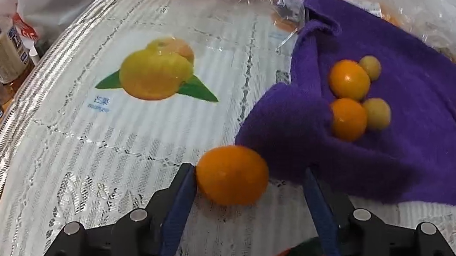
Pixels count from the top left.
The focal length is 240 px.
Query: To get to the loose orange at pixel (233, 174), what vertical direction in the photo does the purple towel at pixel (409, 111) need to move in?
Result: down
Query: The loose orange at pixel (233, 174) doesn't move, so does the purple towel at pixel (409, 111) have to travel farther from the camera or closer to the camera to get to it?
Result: closer
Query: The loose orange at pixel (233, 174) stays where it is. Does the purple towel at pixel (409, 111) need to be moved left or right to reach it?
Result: left
